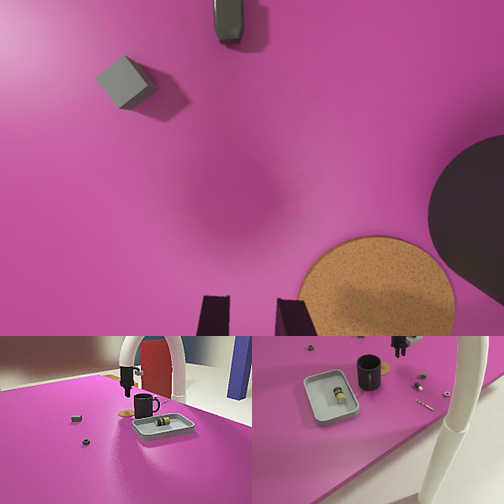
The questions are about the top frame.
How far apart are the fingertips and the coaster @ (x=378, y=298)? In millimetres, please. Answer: 104 millimetres in a straight line.
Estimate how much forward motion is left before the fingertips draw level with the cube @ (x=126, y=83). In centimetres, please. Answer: Something like 4.8 centimetres.
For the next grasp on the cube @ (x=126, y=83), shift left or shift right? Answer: left
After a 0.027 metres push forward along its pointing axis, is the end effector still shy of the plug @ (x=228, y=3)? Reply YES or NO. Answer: YES
